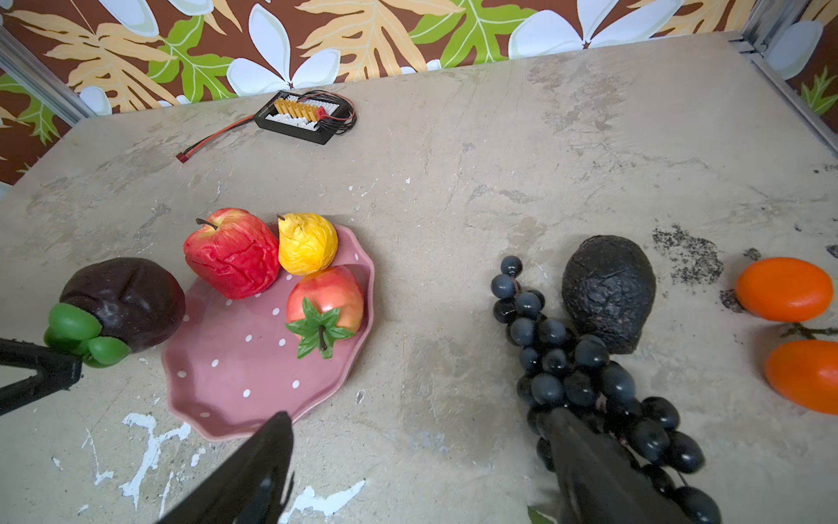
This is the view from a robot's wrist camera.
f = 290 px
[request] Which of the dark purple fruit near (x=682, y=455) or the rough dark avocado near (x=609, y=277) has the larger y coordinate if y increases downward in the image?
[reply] the dark purple fruit
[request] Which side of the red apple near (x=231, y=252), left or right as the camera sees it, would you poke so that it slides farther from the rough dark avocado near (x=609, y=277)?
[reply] right
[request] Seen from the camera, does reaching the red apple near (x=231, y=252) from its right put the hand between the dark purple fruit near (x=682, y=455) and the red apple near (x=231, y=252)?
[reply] yes
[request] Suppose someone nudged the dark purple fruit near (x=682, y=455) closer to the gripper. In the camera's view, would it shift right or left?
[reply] left
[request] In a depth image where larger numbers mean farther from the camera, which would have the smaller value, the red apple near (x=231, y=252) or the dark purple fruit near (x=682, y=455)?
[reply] the dark purple fruit
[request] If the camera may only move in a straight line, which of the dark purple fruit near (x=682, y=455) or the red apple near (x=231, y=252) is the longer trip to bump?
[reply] the red apple
